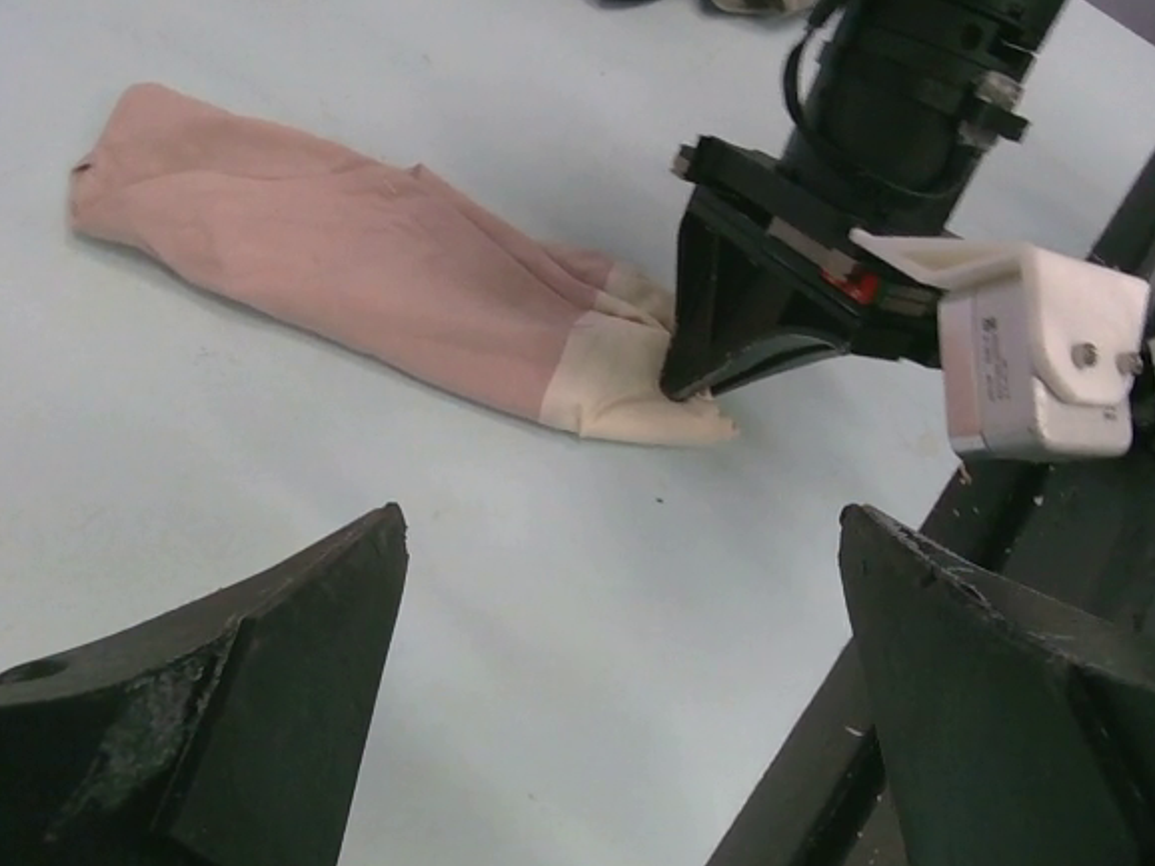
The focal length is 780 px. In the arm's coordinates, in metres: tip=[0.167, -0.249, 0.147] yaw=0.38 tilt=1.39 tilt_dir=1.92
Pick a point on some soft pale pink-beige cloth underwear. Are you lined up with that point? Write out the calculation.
Soft pale pink-beige cloth underwear: pixel (366, 253)
Going straight down, the gripper lands at: (542, 677)
Error right in the image ≈ -0.083 m
Error up in the image ≈ 0.167 m
Image right, in the arm's axes = (cos(yaw), sin(yaw)) = (cos(0.38), sin(0.38)) = (0.929, 0.371)
Image up, in the arm's axes = (-sin(yaw), cos(yaw)) = (-0.371, 0.929)
Move = error right × image right + error up × image up = -0.083 × (0.929, 0.371) + 0.167 × (-0.371, 0.929) = (-0.139, 0.124) m
Goal = tip + move = (0.167, -0.249) + (-0.139, 0.124) = (0.028, -0.125) m
Distance to move = √((-0.139)² + 0.124²) = 0.186 m
Lined up (within 0.02 m)? 0.186 ≥ 0.02, so no
